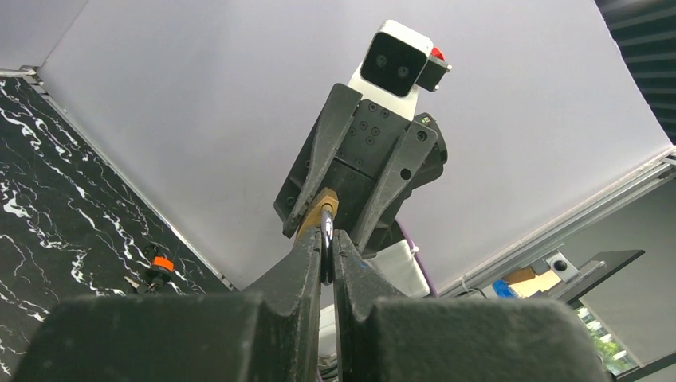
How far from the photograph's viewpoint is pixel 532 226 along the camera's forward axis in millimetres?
751

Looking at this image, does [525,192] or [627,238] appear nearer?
[525,192]

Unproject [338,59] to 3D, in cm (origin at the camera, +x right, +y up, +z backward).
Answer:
(1.4, 27.5, -69.8)

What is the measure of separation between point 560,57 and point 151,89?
0.848 metres

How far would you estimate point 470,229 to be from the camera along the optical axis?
77.4 cm

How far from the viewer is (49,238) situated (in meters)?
0.588

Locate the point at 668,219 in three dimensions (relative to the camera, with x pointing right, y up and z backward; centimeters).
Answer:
(240.1, -17.7, -242.7)

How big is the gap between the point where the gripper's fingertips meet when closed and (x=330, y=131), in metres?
0.102

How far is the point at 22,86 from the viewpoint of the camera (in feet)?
2.438

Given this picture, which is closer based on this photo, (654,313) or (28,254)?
(28,254)

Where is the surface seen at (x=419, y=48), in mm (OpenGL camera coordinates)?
(61, 102, -239)

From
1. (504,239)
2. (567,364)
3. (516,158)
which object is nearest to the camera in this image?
(567,364)

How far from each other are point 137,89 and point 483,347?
0.923 metres

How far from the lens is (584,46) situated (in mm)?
618

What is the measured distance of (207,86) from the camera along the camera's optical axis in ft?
2.489

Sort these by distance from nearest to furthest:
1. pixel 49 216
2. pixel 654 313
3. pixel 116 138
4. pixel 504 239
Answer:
pixel 49 216 → pixel 504 239 → pixel 116 138 → pixel 654 313

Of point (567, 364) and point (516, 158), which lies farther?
point (516, 158)

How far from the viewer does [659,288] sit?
236.2 centimetres

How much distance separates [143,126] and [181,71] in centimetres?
16.6

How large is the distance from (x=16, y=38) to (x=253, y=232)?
0.640 metres

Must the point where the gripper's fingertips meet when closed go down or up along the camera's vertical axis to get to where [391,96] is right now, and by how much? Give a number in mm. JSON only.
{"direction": "up", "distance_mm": 93}

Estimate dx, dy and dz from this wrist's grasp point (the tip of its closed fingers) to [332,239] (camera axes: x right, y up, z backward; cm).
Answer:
(0.3, -0.1, 1.0)

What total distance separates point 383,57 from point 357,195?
10.2cm

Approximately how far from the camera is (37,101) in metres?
0.745

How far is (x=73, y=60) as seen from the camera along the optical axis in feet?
2.617

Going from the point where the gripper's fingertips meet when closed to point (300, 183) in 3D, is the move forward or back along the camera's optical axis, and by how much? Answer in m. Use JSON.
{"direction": "forward", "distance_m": 0.097}
